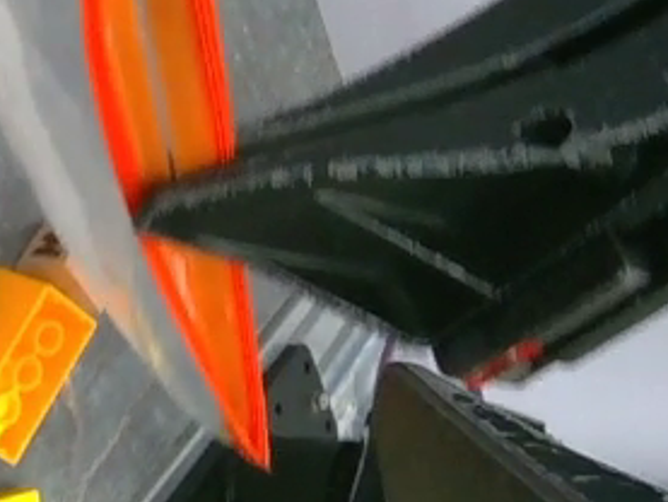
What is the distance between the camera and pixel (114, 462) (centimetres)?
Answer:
46.2 centimetres
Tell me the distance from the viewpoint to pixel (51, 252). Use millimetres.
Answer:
420 millimetres
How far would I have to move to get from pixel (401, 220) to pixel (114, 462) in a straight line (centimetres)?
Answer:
28.1 centimetres
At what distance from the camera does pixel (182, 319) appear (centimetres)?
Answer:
24.0 centimetres
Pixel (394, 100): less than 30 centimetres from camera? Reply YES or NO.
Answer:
YES
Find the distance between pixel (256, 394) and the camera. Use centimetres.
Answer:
27.1 centimetres
